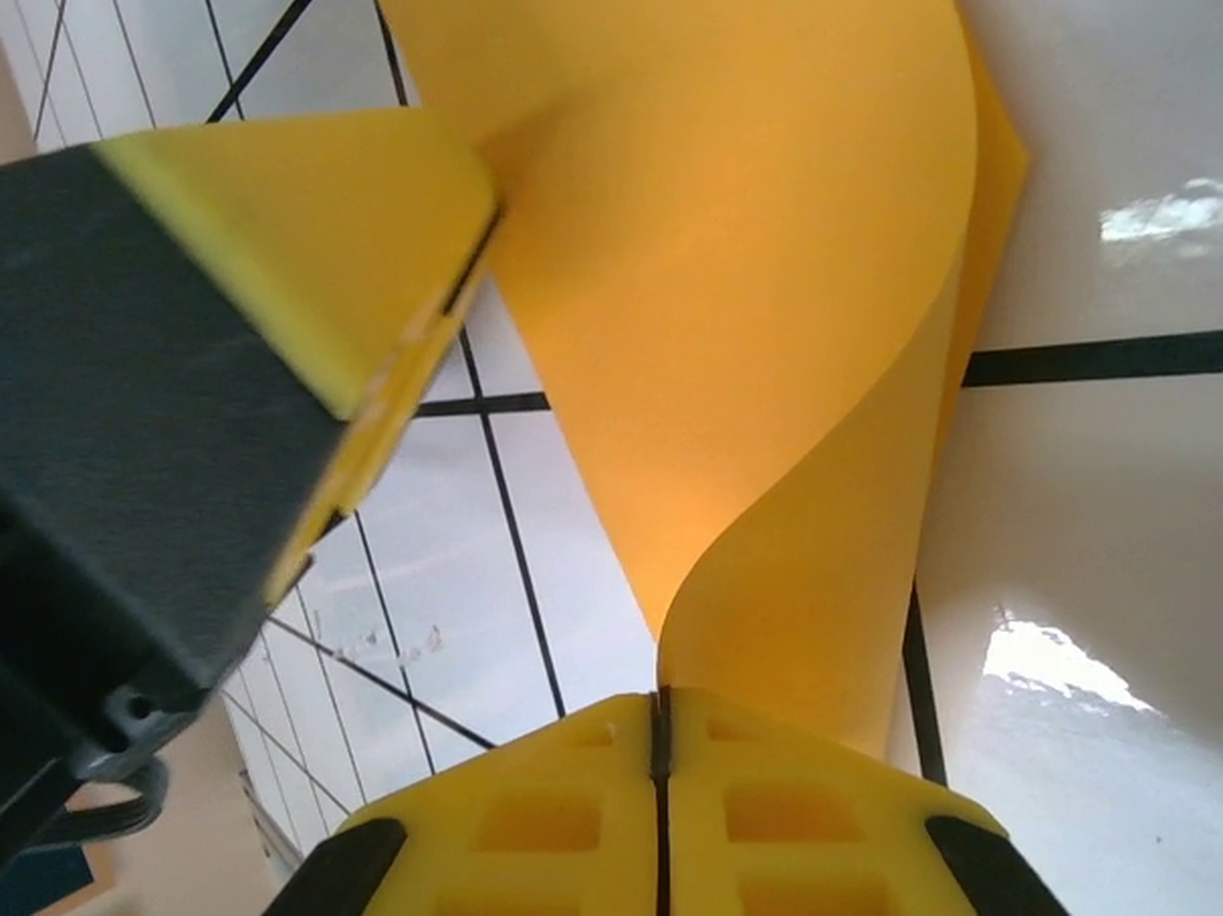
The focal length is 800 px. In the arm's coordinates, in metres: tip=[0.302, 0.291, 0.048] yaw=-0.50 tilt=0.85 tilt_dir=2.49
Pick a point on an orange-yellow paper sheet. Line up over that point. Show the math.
Orange-yellow paper sheet: at (751, 150)
Spot straight below the gripper: (846, 618)
Error right in the picture ≈ -0.018 m
Error up in the picture ≈ 0.063 m
Picture right, in the arm's axes = (cos(yaw), sin(yaw)) = (cos(-0.50), sin(-0.50)) = (0.878, -0.479)
Picture up, in the arm's axes = (-sin(yaw), cos(yaw)) = (0.479, 0.878)
Move = error right × picture right + error up × picture up = -0.018 × (0.878, -0.479) + 0.063 × (0.479, 0.878) = (0.014, 0.064) m
New position = tip + move = (0.302, 0.291) + (0.014, 0.064) = (0.316, 0.355) m
Distance to move = √(0.014² + 0.064²) = 0.066 m
Lined up before moving (within 0.02 m)? 0.066 ≥ 0.02, so no
